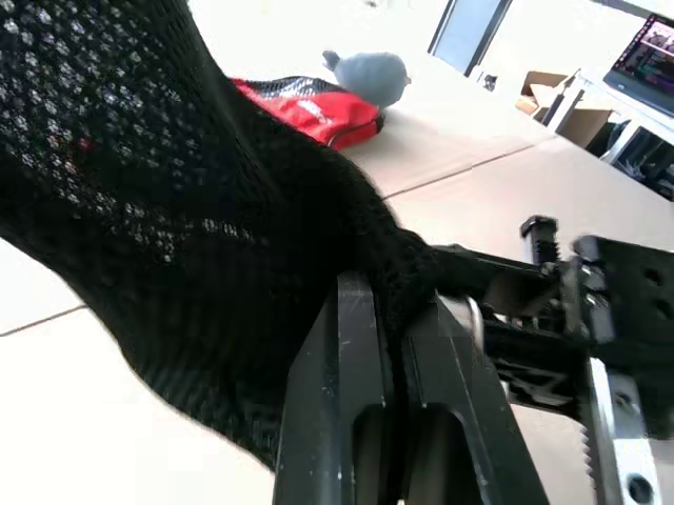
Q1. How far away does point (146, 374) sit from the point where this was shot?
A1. Around 9.7 centimetres.

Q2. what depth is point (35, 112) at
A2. Approximately 8.0 centimetres.

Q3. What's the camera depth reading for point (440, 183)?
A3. The depth is 38.6 centimetres.

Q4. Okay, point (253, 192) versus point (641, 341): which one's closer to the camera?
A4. Point (253, 192) is in front.

